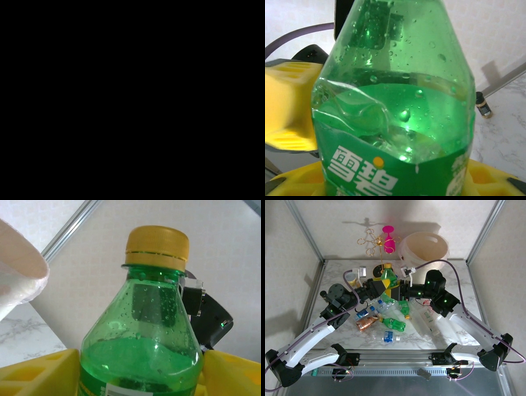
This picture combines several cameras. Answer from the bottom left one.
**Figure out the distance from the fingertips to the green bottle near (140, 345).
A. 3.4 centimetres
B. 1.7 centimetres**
B.

